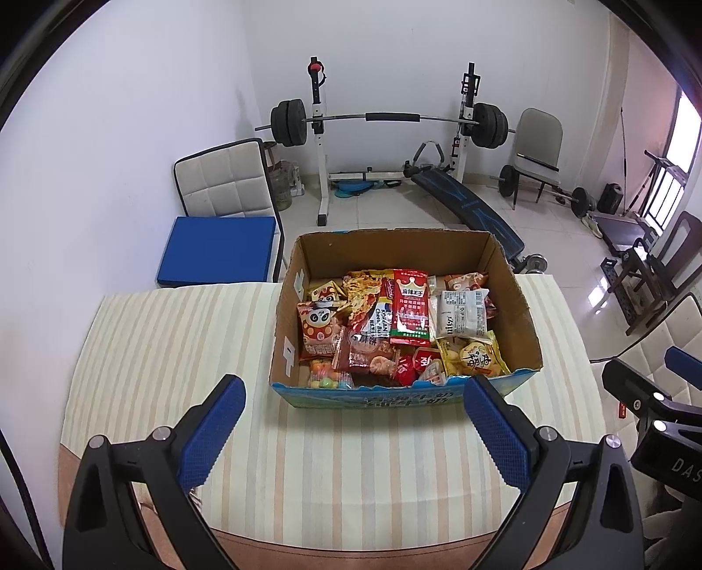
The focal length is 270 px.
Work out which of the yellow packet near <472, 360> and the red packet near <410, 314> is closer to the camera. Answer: the yellow packet
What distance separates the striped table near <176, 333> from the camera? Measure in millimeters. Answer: about 444 mm
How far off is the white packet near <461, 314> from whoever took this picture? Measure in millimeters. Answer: about 362 mm
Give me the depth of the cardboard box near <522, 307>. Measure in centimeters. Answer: about 31.5 cm
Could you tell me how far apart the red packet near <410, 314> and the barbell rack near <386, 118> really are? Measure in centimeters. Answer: about 143.9 cm
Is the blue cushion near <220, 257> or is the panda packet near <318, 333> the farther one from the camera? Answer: the blue cushion
